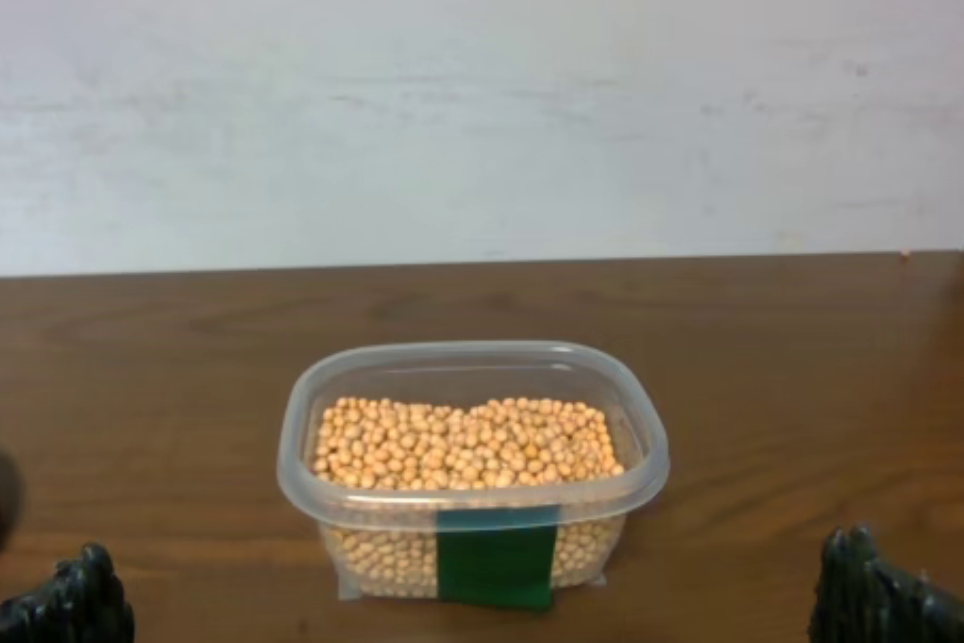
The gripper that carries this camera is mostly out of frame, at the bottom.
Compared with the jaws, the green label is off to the right.
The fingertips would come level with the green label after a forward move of 14.7 cm.
